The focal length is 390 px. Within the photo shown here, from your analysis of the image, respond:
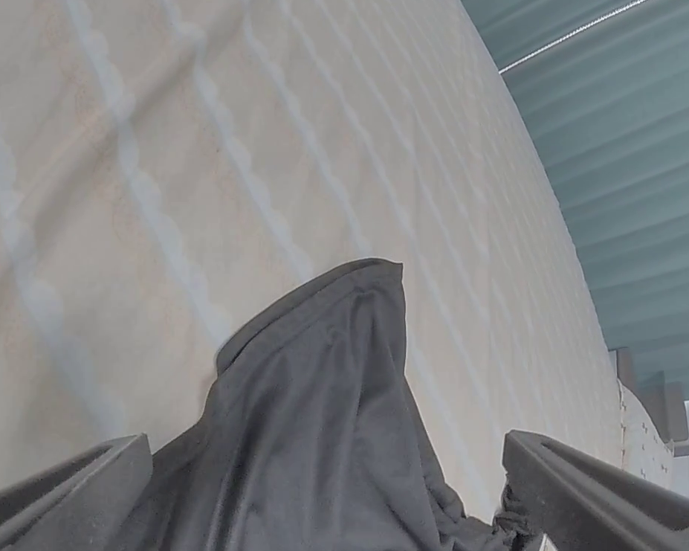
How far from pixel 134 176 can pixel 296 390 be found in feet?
0.511

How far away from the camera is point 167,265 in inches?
7.78

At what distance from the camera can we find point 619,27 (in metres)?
1.019

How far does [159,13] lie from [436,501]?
452 millimetres

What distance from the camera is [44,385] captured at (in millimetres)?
140

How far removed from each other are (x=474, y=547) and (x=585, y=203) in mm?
1436

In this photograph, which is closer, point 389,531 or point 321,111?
point 389,531

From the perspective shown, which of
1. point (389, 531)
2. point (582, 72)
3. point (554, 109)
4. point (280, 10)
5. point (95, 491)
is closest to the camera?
point (95, 491)

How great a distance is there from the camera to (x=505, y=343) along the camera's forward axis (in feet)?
1.670

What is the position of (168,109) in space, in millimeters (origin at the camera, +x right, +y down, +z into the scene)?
(-110, -103, 214)

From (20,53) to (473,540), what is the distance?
531 mm

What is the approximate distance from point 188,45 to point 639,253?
1.706 m

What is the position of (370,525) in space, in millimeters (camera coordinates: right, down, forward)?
(20, 177, 248)

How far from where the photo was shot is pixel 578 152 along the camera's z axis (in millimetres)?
1307

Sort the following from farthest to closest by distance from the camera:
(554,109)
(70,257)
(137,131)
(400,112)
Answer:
(554,109) → (400,112) → (137,131) → (70,257)

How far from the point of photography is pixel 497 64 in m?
1.306

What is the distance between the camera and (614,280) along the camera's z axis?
1.446m

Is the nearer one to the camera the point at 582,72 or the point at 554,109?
the point at 582,72

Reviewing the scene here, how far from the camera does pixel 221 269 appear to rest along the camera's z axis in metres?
0.222

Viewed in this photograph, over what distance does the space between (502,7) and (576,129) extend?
0.536 meters

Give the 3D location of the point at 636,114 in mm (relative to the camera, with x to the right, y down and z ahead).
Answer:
(1064, -563, 1130)

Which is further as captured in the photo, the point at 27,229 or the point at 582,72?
the point at 582,72

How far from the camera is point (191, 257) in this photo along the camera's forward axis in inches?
8.23
